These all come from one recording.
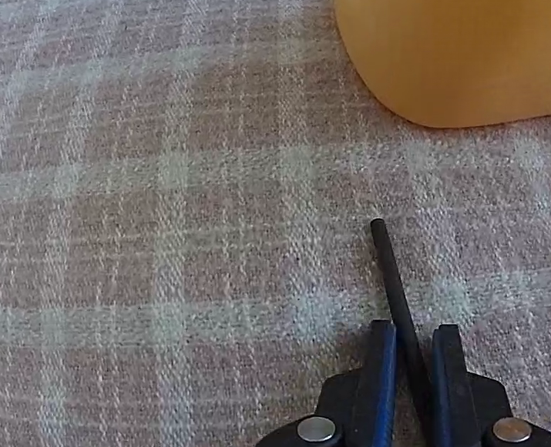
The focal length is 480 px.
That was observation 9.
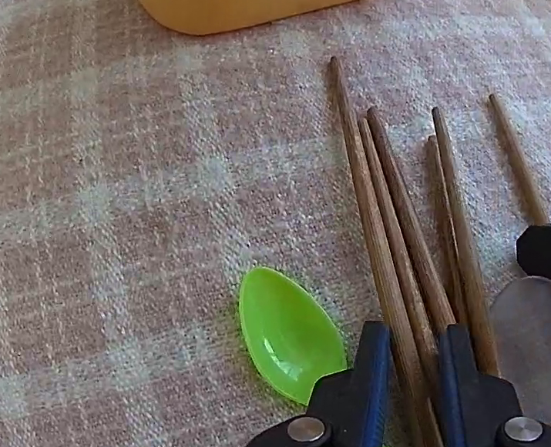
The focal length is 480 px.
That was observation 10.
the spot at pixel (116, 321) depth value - 124mm
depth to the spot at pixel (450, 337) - 103mm
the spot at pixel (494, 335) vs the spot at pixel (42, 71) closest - the spot at pixel (494, 335)
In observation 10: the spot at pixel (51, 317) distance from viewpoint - 122mm
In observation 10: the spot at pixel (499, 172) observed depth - 150mm
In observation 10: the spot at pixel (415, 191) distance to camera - 144mm
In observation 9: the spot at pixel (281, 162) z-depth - 140mm
